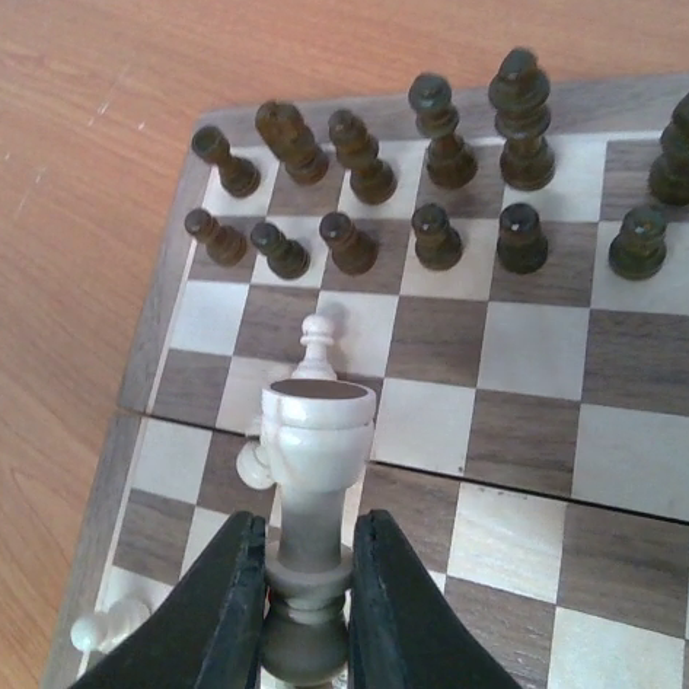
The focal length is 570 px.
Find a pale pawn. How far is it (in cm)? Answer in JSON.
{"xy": [99, 632], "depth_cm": 18.4}
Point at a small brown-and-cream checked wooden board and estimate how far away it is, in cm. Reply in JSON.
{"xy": [573, 465], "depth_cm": 16.6}
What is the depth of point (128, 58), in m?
0.337
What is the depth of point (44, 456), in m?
0.278
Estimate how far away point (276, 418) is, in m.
0.083
